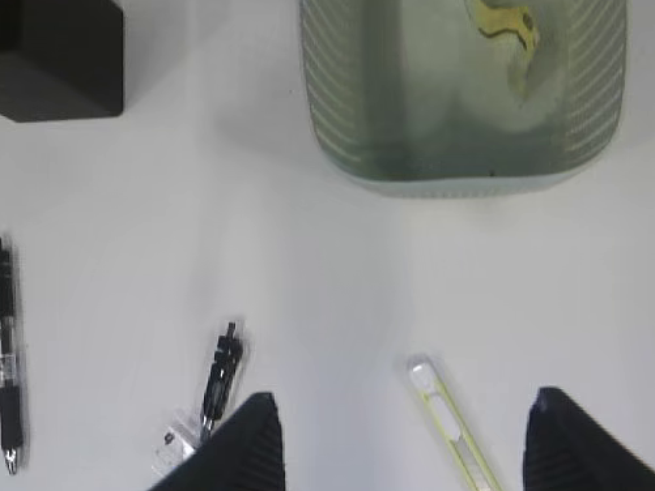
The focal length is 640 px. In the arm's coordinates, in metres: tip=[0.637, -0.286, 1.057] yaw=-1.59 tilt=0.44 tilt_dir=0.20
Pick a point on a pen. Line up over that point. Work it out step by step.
Pen: at (8, 376)
Spot straight below the gripper: (435, 319)
Gap right in the image ≈ -0.259 m
Gap up in the image ≈ -0.034 m
Image right, in the arm's axes = (cos(yaw), sin(yaw)) = (cos(-1.59), sin(-1.59)) = (-0.019, -1.000)
Image up, in the arm's axes = (-sin(yaw), cos(yaw)) = (1.000, -0.019)
Move = gap right × image right + gap up × image up = -0.259 × (-0.019, -1.000) + (-0.034) × (1.000, -0.019) = (-0.029, 0.260) m
Target = tip + move = (0.637, -0.286) + (-0.029, 0.260) = (0.608, -0.026) m
Distance to move = √((-0.029)² + 0.260²) = 0.262 m
Lined up to begin with (within 0.02 m)? 0.262 ≥ 0.02, so no
